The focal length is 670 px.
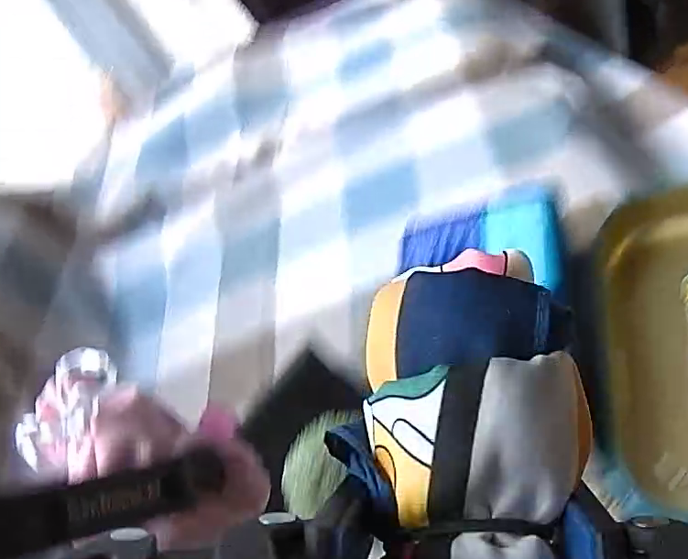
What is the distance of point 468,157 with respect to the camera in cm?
50.4

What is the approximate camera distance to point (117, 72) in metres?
1.44

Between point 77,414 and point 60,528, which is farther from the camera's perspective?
point 77,414

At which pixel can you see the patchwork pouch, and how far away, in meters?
(481, 454), 0.109 meters

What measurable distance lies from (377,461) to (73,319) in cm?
52.6

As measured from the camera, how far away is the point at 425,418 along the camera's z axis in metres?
0.11

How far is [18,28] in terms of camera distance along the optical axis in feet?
4.33

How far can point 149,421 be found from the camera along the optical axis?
25.5 cm

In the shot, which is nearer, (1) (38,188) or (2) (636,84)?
(2) (636,84)

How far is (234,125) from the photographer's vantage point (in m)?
0.74

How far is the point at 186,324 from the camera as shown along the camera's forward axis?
555 millimetres

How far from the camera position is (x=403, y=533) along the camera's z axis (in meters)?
0.11

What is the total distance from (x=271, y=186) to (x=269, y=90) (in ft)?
0.66

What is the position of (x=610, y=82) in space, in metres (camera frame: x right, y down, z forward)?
(0.258, -0.200, 0.624)

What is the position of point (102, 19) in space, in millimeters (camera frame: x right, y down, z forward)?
(-546, -564, 1362)

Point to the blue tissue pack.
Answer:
[501,240]

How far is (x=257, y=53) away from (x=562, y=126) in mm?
436

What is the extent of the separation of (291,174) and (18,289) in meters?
0.27

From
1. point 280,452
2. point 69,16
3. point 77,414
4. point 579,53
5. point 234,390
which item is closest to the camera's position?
point 77,414
